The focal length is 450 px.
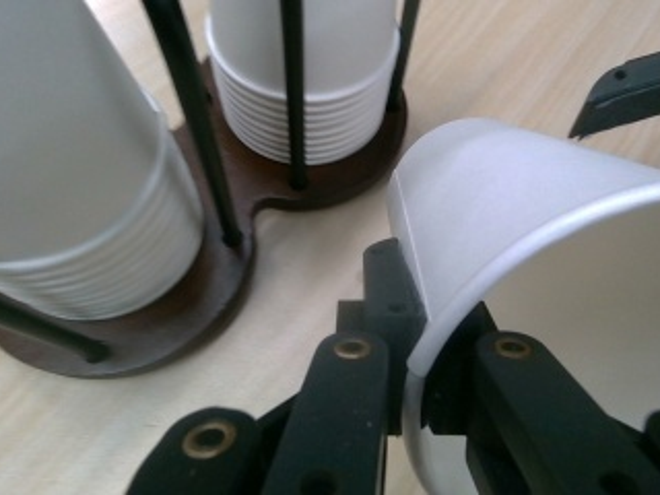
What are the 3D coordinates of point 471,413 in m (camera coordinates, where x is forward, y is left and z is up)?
(0.075, -0.024, -0.028)

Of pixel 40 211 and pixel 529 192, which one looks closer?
pixel 529 192

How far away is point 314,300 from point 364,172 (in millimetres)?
63

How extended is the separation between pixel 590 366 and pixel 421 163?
0.085m

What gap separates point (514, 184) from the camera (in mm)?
81

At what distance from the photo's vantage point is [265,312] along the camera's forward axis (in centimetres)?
18.9

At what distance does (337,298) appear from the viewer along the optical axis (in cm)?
19.3

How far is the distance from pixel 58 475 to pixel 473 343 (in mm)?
162

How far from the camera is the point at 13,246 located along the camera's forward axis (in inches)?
4.71

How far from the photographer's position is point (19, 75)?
0.091 metres

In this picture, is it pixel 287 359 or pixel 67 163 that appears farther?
pixel 287 359

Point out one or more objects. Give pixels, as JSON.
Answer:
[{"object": "dark brown wire holder", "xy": [234, 269]}]

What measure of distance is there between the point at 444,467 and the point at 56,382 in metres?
0.154

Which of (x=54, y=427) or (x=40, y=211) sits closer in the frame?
(x=40, y=211)

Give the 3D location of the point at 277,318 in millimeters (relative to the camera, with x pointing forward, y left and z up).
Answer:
(189, 21, -30)

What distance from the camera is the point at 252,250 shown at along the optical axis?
0.193m

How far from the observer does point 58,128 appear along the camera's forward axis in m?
0.103

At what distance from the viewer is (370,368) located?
66 millimetres
